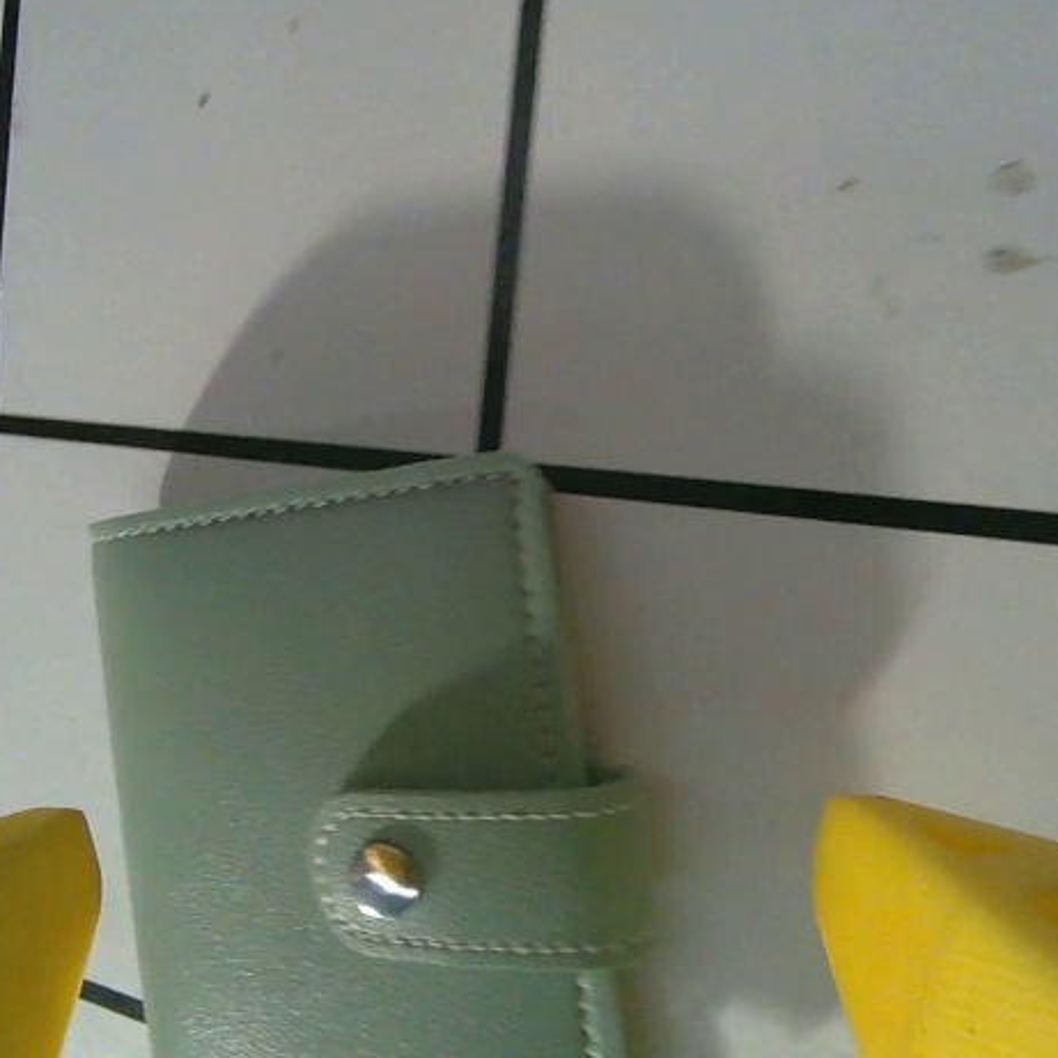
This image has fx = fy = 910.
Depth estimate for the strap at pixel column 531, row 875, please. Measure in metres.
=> About 0.111 m.
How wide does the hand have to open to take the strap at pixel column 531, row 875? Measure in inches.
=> About 0.9 in.
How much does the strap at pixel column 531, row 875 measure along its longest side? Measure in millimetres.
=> About 45 mm.
